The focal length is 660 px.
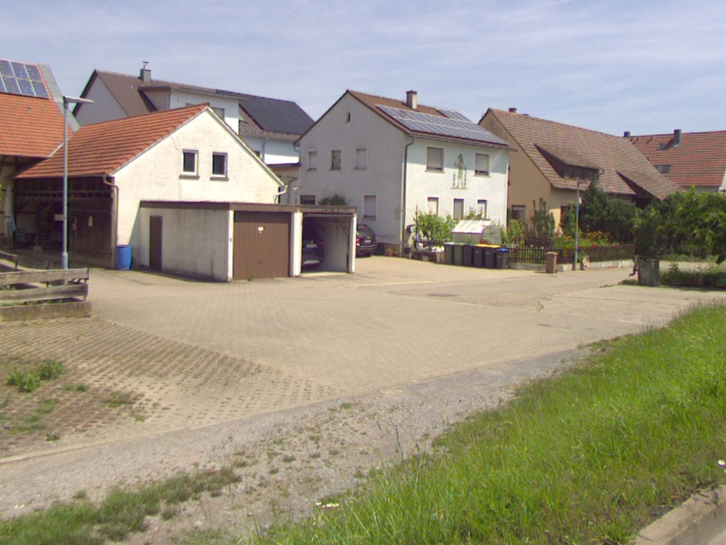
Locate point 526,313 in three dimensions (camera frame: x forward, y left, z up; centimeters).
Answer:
(1570, -372, -88)

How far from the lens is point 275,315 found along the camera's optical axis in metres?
13.8

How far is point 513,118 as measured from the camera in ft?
170

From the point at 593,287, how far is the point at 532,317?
30.8 ft

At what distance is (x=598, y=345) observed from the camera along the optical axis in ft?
37.5

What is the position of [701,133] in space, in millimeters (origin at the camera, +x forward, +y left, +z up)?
(76452, -37466, 14966)

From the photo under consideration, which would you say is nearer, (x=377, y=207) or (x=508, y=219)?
(x=377, y=207)

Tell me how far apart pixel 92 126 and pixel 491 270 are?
71.2ft

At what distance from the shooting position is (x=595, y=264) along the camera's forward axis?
34201mm

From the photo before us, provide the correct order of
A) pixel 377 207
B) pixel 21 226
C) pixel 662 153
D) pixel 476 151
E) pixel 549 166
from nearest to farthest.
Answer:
1. pixel 21 226
2. pixel 377 207
3. pixel 476 151
4. pixel 549 166
5. pixel 662 153

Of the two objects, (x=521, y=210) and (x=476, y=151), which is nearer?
(x=476, y=151)

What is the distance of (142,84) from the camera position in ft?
136

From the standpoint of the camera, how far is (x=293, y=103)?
50991 millimetres

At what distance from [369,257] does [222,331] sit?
2410cm

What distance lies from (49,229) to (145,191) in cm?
1107

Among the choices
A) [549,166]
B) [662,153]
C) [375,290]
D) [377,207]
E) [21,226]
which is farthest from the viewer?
[662,153]

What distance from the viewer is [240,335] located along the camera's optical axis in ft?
36.5

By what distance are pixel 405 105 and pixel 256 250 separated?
72.3ft

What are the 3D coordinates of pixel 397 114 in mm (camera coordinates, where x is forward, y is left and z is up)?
(37918, -1986, 8757)

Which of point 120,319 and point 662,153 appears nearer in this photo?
point 120,319

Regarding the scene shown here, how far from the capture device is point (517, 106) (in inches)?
2120

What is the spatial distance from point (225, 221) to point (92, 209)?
7.76m

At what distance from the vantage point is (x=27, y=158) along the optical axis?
1306 inches
